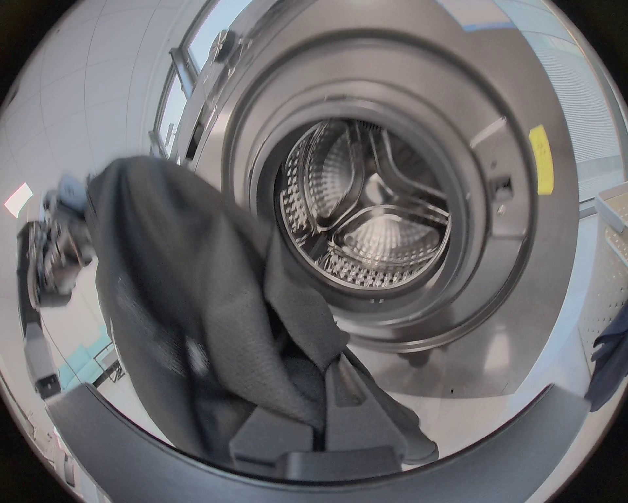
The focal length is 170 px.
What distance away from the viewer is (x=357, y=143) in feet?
1.317

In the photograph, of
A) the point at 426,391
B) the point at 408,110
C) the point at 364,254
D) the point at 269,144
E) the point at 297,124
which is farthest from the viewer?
the point at 364,254

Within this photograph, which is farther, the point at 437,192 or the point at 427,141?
the point at 437,192

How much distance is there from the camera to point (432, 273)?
8.81 inches

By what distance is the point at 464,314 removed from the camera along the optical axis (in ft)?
0.561

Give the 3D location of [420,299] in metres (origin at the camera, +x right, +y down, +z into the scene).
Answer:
(0.140, 0.066, 0.201)

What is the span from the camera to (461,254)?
146 millimetres

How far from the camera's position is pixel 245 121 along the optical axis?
20.2 cm

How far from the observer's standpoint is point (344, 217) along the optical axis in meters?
0.533

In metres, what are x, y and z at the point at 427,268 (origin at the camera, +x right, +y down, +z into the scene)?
(0.178, 0.029, 0.240)

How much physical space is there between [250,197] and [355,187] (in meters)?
0.303

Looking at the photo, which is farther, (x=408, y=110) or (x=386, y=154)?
(x=386, y=154)

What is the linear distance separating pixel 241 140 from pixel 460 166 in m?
0.285

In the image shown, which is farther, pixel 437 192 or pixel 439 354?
pixel 437 192

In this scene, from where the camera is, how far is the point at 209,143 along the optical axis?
0.253 meters

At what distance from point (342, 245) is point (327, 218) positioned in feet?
0.353

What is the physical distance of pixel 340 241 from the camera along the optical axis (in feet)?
1.964

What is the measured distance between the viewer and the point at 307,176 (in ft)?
1.750

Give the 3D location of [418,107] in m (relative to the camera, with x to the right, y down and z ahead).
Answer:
(0.092, -0.127, 0.108)

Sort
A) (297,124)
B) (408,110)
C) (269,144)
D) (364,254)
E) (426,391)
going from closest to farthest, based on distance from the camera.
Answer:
1. (408,110)
2. (297,124)
3. (269,144)
4. (426,391)
5. (364,254)

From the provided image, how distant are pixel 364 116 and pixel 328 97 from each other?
0.045m

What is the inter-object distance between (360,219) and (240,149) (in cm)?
38.2

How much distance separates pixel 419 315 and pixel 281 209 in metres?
0.316
